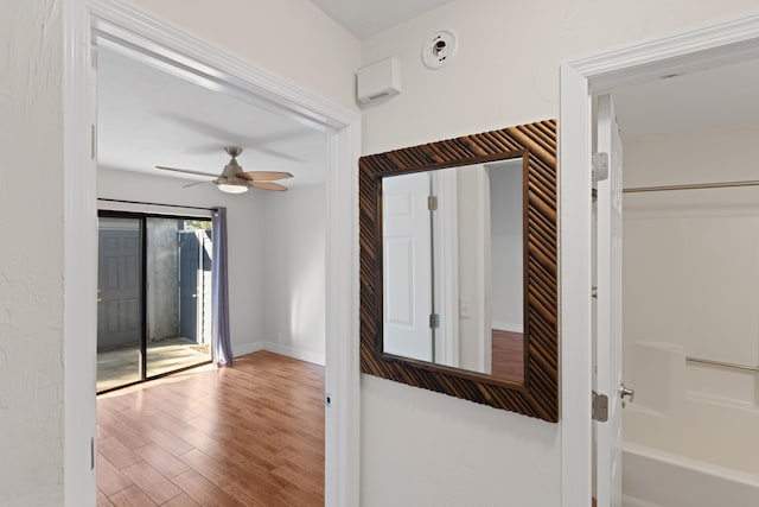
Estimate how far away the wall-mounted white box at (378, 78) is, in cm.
142.6
